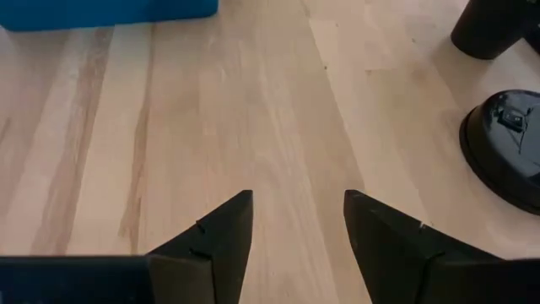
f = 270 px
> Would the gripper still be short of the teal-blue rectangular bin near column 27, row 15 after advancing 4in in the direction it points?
yes
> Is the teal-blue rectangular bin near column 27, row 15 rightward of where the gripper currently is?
no
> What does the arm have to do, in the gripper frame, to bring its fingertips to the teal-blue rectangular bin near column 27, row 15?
10.3in to the left / 3.6in up / 8.5in forward
